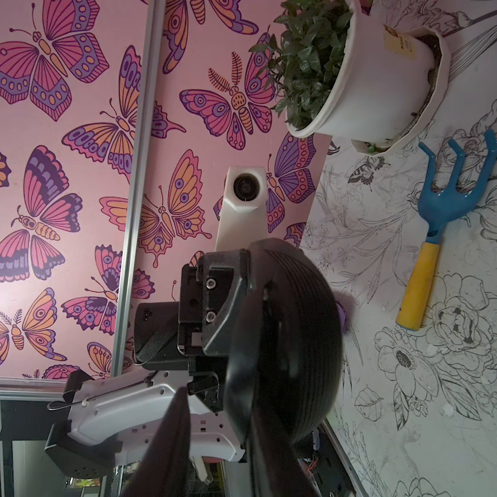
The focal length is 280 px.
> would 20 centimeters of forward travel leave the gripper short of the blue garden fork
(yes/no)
Yes
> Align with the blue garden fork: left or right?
Right
